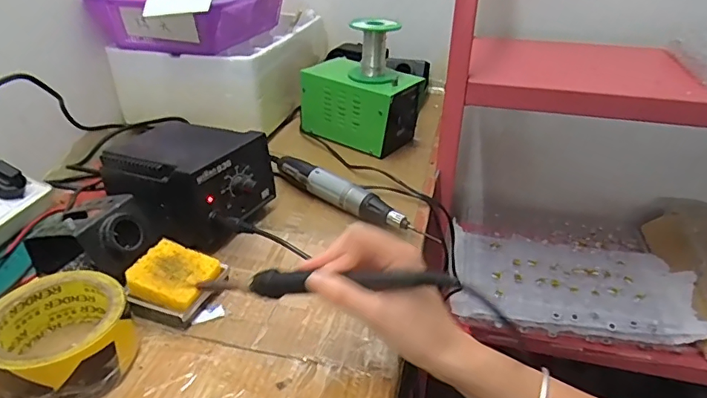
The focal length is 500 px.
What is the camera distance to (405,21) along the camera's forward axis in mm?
867

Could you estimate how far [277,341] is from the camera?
1.328ft

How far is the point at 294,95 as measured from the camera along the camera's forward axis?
81.5 cm

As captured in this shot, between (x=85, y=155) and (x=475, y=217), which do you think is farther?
(x=475, y=217)

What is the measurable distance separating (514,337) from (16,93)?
725 millimetres

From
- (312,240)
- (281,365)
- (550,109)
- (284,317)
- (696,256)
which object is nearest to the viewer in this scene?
(281,365)

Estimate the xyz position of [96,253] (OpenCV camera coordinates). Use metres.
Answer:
(-0.214, 0.045, 0.415)

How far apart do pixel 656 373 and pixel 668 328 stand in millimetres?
67

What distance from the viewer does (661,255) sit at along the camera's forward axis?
2.802 feet

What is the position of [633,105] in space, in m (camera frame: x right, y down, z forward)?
(0.319, -0.106, 0.569)

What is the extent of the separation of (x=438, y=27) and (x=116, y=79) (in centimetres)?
50.9

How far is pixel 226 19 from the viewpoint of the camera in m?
0.652

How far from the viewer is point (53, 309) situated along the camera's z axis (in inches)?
15.77

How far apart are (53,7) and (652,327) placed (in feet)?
2.934

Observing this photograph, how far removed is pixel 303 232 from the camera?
0.537 meters

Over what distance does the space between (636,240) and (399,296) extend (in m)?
0.738

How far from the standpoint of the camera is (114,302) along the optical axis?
14.67 inches

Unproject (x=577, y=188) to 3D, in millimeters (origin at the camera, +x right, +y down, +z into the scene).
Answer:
(438, -20, 974)

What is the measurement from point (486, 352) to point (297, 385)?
140 mm

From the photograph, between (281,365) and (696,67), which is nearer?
(281,365)

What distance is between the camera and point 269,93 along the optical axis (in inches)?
28.44

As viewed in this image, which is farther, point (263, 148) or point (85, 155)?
point (85, 155)

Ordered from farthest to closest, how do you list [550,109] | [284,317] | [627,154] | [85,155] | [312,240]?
[627,154]
[85,155]
[550,109]
[312,240]
[284,317]
